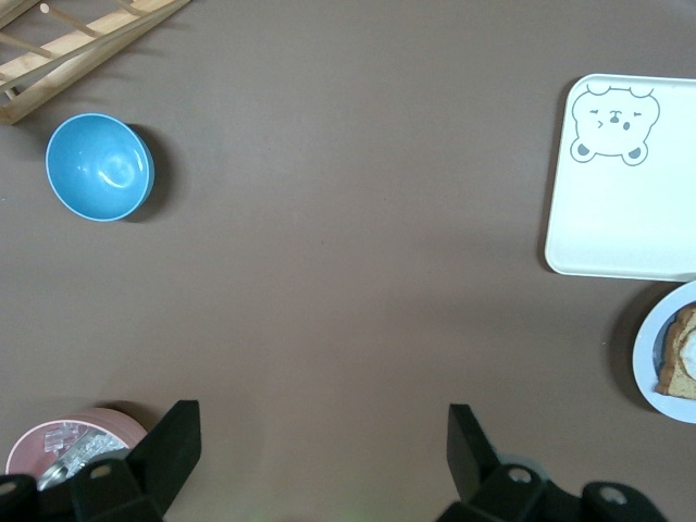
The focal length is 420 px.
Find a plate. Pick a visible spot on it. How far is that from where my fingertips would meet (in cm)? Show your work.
Where the fingertips would meet: at (325, 425), depth ≈ 16.4 cm
Plate: at (622, 218), depth ≈ 58.2 cm
Forward = object depth − fingertip depth = 58.2 − 16.4 = 41.8 cm
Right of the fingertips ≈ 38.8 cm
Down from the fingertips ≈ -12.9 cm
Straight-line distance = √(forward² + right² + down²) = √(41.8² + 38.8² + (-12.9)²) = 58.5 cm
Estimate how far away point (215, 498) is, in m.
0.677
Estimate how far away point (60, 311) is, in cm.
62.6
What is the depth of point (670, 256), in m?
0.591
